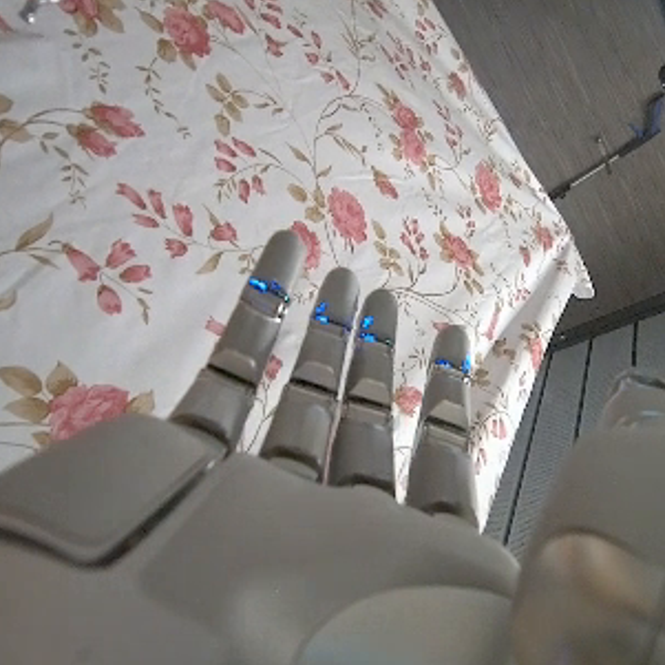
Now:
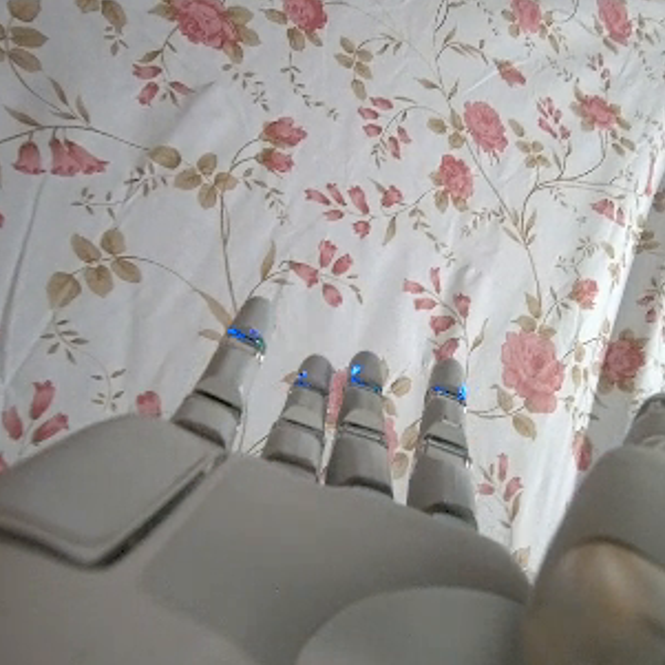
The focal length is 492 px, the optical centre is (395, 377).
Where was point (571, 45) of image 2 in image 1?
[446, 189]
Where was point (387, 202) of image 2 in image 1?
[218, 235]
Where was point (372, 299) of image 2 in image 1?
[162, 323]
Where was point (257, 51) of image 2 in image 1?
[115, 38]
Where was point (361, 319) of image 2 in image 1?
[139, 339]
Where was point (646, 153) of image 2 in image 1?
[492, 301]
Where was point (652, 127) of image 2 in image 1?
[502, 282]
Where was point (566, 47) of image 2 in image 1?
[442, 189]
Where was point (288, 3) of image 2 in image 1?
[170, 18]
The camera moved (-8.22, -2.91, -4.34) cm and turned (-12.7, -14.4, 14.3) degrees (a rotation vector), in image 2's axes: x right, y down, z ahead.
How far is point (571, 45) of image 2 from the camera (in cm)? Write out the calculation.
Match in image 1: (446, 189)
Lens distortion: small, but non-square pixels can throw off triangulation
Estimated depth: about 71.0 cm
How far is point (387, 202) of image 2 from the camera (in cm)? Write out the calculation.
Match in image 1: (218, 235)
Lens distortion: small, but non-square pixels can throw off triangulation
Estimated depth: about 50.8 cm
